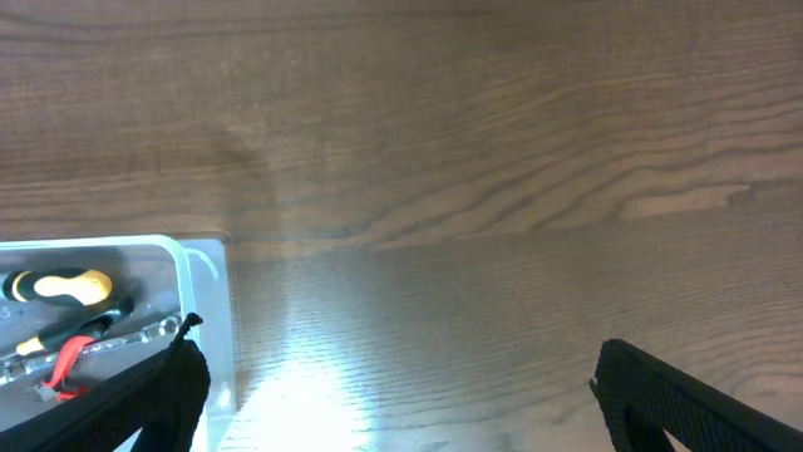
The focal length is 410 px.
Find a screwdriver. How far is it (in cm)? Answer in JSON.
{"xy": [70, 288], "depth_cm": 31.7}
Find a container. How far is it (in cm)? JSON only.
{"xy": [163, 269], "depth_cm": 34.8}
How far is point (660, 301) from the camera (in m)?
0.365
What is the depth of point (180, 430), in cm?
8.5
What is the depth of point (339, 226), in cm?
35.2
